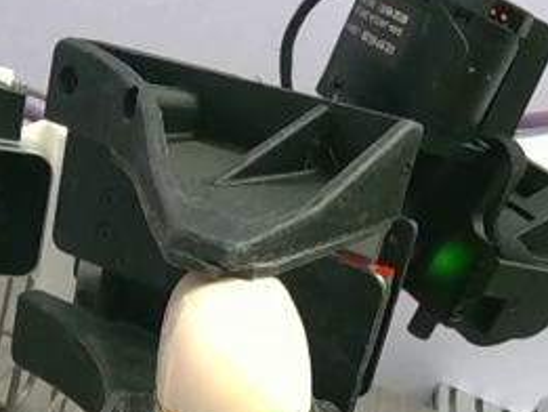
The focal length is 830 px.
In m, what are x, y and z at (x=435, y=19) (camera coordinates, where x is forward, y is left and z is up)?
(0.260, -0.049, 0.055)

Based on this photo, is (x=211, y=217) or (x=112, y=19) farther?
(x=112, y=19)

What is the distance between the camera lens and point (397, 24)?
0.26m

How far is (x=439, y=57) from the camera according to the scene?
0.26m

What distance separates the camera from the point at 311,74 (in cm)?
79.7

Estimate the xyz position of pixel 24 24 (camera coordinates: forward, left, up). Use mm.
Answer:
(844, 250, 180)

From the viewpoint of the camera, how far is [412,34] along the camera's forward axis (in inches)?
10.33

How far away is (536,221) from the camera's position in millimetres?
317

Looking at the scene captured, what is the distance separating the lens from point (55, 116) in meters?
0.23

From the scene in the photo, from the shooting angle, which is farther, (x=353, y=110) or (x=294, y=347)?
(x=353, y=110)

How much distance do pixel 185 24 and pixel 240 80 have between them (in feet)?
2.02

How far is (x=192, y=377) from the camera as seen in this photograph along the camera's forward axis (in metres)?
0.11

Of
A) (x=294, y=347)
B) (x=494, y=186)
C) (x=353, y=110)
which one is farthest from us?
(x=494, y=186)

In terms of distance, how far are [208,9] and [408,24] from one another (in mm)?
565

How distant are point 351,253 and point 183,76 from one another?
6.2 cm

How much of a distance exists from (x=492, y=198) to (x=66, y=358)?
0.16 m

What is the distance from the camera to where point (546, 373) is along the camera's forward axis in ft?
2.76

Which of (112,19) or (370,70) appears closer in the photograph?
(370,70)

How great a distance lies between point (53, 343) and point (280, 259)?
0.11 meters

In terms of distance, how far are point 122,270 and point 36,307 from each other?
1.05 inches

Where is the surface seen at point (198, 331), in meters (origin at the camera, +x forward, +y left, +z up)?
(0.111, 0.010, -0.017)

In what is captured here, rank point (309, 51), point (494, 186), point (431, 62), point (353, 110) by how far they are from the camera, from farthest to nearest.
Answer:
point (309, 51)
point (494, 186)
point (431, 62)
point (353, 110)

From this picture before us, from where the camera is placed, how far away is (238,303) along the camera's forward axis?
0.378ft
